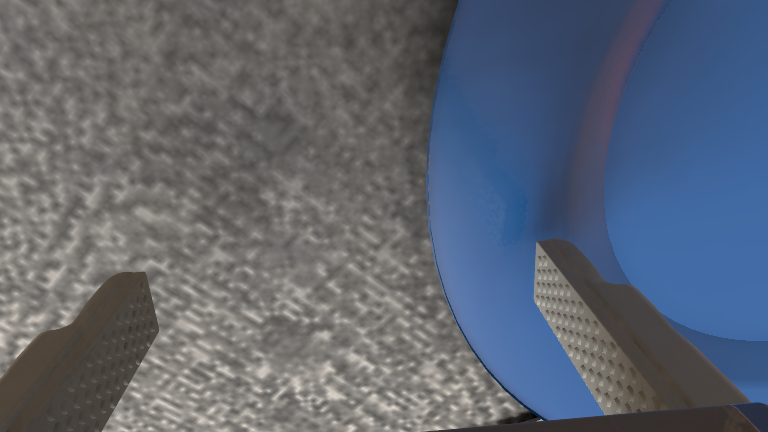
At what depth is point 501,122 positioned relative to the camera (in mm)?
152

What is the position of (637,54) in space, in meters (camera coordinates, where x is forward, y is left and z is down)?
(0.156, -0.071, -0.045)

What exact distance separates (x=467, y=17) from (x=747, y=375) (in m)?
0.189

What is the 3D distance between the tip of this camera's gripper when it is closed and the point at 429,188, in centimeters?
3.7

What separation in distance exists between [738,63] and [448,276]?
0.106 m

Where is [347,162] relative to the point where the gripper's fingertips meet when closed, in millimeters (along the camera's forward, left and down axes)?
(16, 1, -37)

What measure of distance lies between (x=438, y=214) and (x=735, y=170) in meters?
0.101

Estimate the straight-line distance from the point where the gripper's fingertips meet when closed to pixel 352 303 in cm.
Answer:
4.5

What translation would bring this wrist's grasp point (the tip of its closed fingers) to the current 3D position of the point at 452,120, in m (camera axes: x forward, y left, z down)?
(-0.013, -0.029, -0.046)

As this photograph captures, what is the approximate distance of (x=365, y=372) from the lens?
0.224 m

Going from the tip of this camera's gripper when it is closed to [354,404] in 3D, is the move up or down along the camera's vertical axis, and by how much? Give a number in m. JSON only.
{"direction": "down", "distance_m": 0.058}

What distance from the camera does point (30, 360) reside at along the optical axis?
0.117 m

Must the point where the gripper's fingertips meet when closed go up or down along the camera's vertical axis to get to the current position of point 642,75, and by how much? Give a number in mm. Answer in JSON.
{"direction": "up", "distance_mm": 61}

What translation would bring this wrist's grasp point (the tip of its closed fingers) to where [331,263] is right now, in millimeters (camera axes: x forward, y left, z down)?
(34, 7, -4)

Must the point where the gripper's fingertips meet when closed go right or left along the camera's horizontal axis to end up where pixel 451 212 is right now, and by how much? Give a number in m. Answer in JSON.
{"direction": "right", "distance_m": 0.031}

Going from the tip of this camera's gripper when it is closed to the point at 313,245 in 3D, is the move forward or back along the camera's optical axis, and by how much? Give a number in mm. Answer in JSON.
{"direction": "forward", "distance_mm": 30}

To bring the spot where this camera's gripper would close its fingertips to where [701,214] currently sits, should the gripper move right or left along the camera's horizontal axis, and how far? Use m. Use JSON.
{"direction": "right", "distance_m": 0.119}

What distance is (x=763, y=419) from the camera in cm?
8.8

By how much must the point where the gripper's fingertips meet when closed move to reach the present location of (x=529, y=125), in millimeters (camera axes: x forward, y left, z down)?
(-8, -51, -45)

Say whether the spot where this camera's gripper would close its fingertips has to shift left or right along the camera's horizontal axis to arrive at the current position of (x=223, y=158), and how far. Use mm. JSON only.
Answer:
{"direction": "left", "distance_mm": 39}
